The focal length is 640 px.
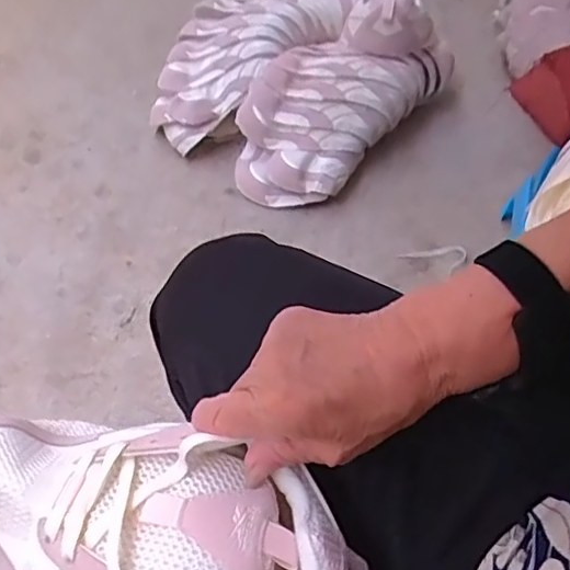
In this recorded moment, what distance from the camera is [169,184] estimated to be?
3.350 feet

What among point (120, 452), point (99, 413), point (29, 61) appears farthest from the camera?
point (29, 61)

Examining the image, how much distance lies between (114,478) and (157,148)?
0.81 metres

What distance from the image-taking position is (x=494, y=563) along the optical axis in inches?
12.70

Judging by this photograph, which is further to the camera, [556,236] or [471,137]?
[471,137]

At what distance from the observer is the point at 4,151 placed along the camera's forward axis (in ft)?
3.54

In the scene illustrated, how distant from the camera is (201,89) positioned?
101.5 centimetres

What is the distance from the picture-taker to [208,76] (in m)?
1.01

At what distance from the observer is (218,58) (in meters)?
1.01

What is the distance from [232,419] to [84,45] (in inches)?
43.04

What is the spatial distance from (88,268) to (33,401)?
0.698 ft

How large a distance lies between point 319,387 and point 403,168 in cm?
80.4

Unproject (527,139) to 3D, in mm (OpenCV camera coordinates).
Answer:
(389, -233, 1023)

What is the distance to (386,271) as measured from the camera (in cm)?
92.3

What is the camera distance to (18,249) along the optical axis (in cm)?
97.1

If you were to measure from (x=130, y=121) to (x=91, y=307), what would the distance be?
1.130ft

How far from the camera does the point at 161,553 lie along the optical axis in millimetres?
293

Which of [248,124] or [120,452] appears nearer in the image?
[120,452]

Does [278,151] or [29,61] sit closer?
[278,151]

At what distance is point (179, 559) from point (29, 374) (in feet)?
2.12

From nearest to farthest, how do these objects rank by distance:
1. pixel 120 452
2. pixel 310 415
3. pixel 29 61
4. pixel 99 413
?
pixel 310 415 → pixel 120 452 → pixel 99 413 → pixel 29 61

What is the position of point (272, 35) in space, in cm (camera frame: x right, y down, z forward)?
(-2.1, -41.4, 105.8)

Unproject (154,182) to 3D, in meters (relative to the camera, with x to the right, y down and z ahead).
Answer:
(-0.209, -0.164, 1.019)
